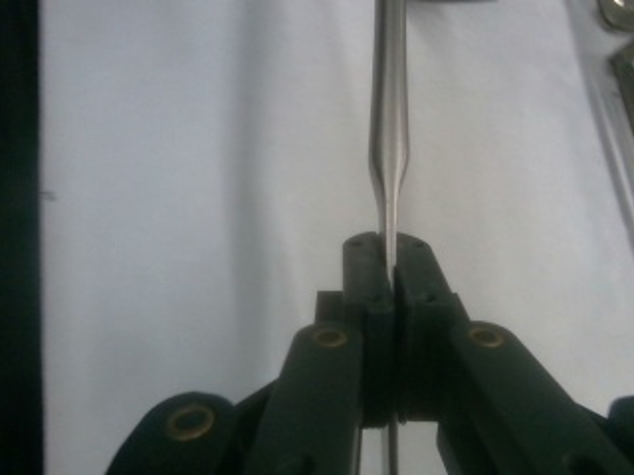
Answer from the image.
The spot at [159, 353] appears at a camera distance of 5.1 inches.
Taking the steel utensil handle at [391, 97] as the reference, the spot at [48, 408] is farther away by 0.8 inches.
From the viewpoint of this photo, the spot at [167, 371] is 5.0 inches away.
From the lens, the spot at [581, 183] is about 7.9 inches away.
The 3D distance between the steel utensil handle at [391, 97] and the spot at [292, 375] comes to 2.6 inches.
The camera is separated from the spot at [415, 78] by 7.2 inches.
